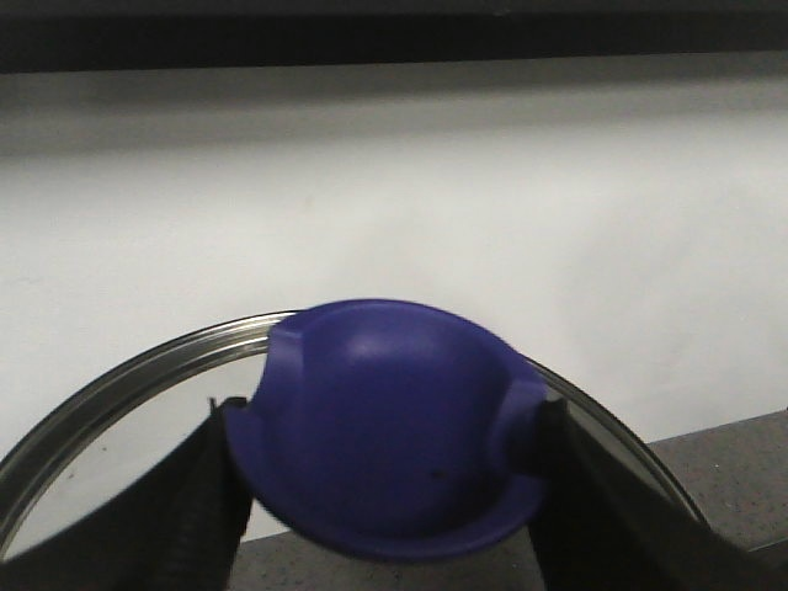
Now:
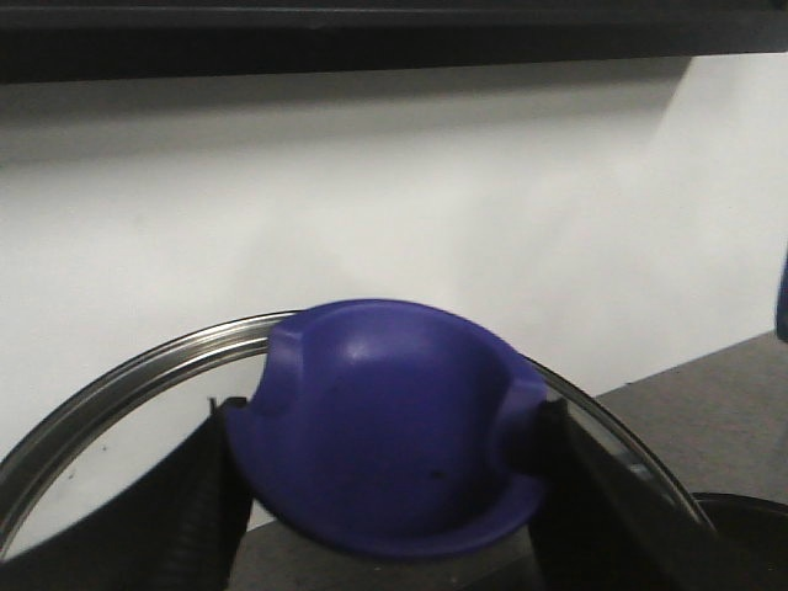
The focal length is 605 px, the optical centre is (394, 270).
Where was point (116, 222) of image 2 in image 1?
[296, 201]
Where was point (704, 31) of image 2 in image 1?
out of view
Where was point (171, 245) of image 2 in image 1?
[342, 226]
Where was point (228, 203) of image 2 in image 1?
[396, 189]
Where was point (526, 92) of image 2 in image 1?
[712, 83]
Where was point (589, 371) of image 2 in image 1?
[747, 390]
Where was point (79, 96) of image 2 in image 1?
[277, 81]
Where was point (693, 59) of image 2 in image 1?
out of view
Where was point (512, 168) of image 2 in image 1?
[687, 164]
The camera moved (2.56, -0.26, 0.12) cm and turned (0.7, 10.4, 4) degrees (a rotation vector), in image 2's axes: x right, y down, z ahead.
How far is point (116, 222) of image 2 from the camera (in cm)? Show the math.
Same point in image 1: (296, 201)
Lens distortion: small
With the camera's turn undone = (296, 201) rotated by (-0.7, -10.4, -4) degrees = (174, 217)
Disparity in x = 174 - 116 = 58 px
Pixels from centre = 174 - 394 = -220 px
Depth = (focal length * move right - pixels from centre * move ahead) / disparity = (605 * 2.56 - (-220) * 0.12) / 58 = (1548.8 - (-26.4)) / 58 = 1575.2 / 58 = 27.2 cm
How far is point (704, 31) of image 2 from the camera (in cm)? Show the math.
Same point in image 1: out of view, so can't triangulate
Depth by eye ~ 32.6 cm
